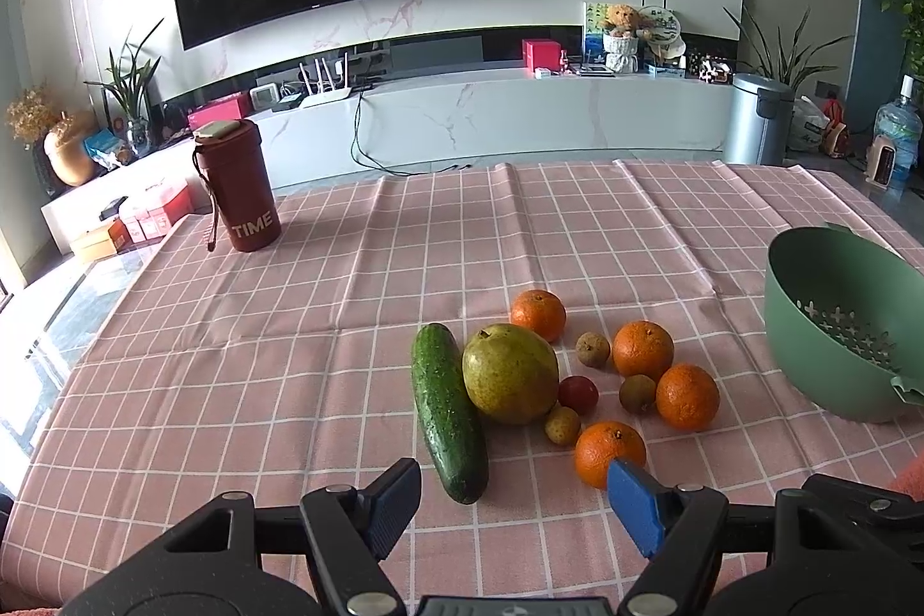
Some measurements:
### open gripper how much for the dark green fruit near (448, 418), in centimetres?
It's about 3.7 centimetres across.

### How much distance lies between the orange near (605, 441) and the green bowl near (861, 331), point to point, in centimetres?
About 31.3 centimetres.

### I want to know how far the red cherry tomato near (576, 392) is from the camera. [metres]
Maybe 0.318 metres.

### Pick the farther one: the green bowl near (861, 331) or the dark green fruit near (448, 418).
The green bowl, I'd say.

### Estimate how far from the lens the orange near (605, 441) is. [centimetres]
27.2 centimetres.

